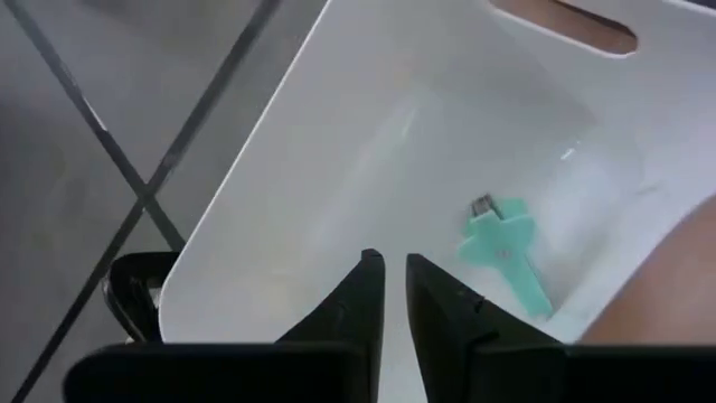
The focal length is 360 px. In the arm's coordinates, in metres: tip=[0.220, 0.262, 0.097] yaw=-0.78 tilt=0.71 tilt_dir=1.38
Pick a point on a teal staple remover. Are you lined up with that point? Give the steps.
Teal staple remover: at (506, 249)
Where the gripper would land if lowered vertically: (462, 278)
Gap right in the picture ≈ 0.024 m
Gap up in the picture ≈ 0.015 m
Picture right, in the arm's axes = (cos(yaw), sin(yaw)) = (cos(-0.78), sin(-0.78)) = (0.711, -0.703)
Picture up, in the arm's axes = (-sin(yaw), cos(yaw)) = (0.703, 0.711)
Move = gap right × picture right + gap up × picture up = 0.024 × (0.711, -0.703) + 0.015 × (0.703, 0.711) = (0.028, -0.006) m
Goal = tip + move = (0.220, 0.262) + (0.028, -0.006) = (0.248, 0.256) m
Distance to move = √(0.028² + (-0.006)²) = 0.029 m
Lined up (within 0.02 m)? 0.029 ≥ 0.02, so no
